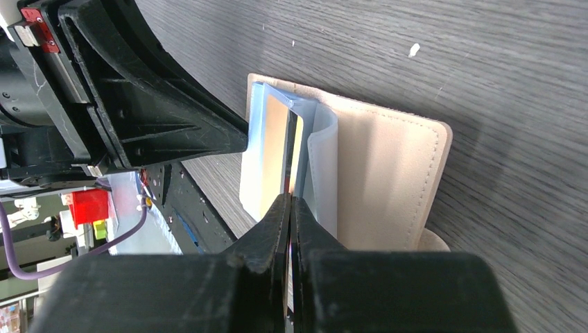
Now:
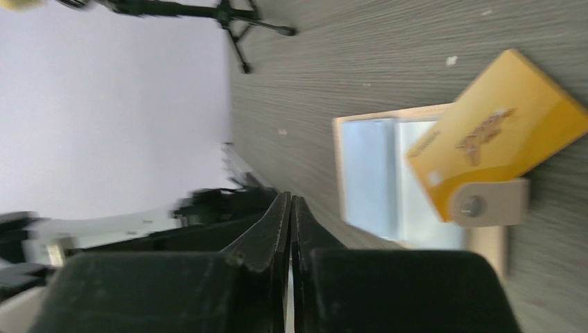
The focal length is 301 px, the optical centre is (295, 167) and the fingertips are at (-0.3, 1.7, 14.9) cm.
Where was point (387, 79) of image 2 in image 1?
[321, 44]
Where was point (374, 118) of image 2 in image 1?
[294, 92]
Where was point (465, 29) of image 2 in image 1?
[445, 10]
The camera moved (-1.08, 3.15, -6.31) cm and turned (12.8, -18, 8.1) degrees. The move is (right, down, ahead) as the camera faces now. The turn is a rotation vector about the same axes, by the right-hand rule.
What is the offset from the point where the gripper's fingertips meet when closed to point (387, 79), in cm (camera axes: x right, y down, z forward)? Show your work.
Match in image 1: (321, 44)
Lens distortion: small
Without the rotation = (321, 44) rotated by (-12.8, 18, -8.1) degrees = (404, 103)
Disparity in y = 103 - 79 = 24 px
Pixels from centre = 103 - 167 = -64 px
Depth = (focal length * move down - pixels from centre * move ahead) / disparity = (301 * 3.15 - (-64) * (-6.31)) / 24 = (948.15 - 403.84) / 24 = 544.31 / 24 = 22.7 cm
Right of the camera = (x - centre x) * depth / focal length = (387 - 295) * 22.7 / 301 = 6.9 cm
Down from the camera = (y - centre y) * depth / focal length = (79 - 167) * 22.7 / 301 = -6.6 cm
From the fingertips = (right, down, depth) - fingertips = (6.9, -6.6, 22.7) - (-0.3, 1.7, 14.9) = (7.2, -8.3, 7.8) cm
If I closed now, would that point be between the fingertips? no
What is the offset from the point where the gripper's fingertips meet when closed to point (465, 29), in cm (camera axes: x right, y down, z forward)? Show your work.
Match in image 1: (445, 10)
Lens distortion: small
Without the rotation = (445, 10) rotated by (-12.8, 18, -8.1) degrees = (539, 36)
Disparity in x = 539 - 465 = 74 px
Pixels from centre = 539 - 295 = 244 px
Depth = (focal length * move right - pixels from centre * move ahead) / disparity = (301 * (-1.08) - 244 * (-6.31)) / 74 = (-325.08 - (-1539.64)) / 74 = 1214.56 / 74 = 16.4 cm
Right of the camera ≈ 9.3 cm
Down from the camera ≈ -7.7 cm
From the fingertips = (right, down, depth) - fingertips = (9.3, -7.7, 16.4) - (-0.3, 1.7, 14.9) = (9.6, -9.4, 1.5) cm
If I closed now, would that point be between the fingertips? no
